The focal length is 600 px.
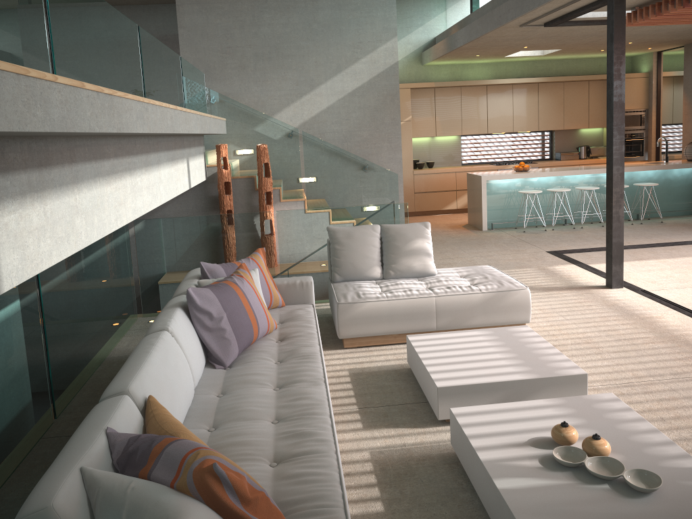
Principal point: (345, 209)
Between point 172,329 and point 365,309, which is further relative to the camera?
point 365,309

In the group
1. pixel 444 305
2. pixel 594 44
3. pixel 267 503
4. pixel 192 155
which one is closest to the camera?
pixel 267 503

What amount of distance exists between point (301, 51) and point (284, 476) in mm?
7626

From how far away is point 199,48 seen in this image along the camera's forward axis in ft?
29.4

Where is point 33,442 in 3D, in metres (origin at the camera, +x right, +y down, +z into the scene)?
(-1.82, 1.36, 3.47)

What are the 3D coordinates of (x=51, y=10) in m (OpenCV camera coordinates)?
(-1.28, -0.87, 2.60)

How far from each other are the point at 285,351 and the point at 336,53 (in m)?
6.41

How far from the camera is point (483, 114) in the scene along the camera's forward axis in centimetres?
1182

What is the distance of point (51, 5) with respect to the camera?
2604 mm

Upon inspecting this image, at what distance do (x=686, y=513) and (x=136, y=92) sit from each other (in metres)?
3.74

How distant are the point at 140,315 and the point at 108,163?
2.84 meters

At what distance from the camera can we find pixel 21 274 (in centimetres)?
235

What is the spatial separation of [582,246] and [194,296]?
20.3ft

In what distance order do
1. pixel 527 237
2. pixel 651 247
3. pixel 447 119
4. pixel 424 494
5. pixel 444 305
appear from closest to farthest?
pixel 424 494 < pixel 444 305 < pixel 651 247 < pixel 527 237 < pixel 447 119

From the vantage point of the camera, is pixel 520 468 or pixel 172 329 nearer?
pixel 520 468

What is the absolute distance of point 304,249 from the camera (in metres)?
6.00

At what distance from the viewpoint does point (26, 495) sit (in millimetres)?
2994

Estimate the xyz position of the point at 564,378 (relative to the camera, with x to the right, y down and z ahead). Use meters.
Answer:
(1.28, 0.99, 3.49)

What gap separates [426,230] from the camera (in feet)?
17.8

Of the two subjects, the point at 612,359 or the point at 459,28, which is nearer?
the point at 612,359

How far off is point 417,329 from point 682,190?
7.60m

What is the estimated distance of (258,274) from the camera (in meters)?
4.35

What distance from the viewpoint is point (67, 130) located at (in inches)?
84.3
